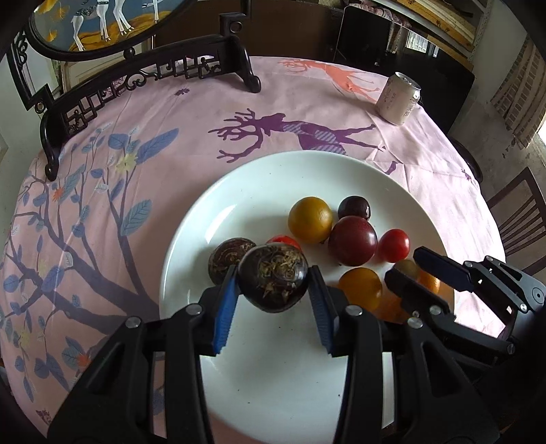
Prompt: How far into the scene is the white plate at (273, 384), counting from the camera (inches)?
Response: The white plate at (273, 384) sits about 4.6 inches away.

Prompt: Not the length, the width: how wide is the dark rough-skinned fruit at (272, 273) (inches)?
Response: Probably around 1.4 inches.

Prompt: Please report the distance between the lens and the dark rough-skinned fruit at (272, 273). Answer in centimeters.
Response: The depth is 10.3 centimeters.

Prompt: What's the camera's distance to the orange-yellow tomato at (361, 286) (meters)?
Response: Around 0.131 meters.

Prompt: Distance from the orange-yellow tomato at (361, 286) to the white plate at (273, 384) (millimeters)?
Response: The distance is about 98 millimeters.

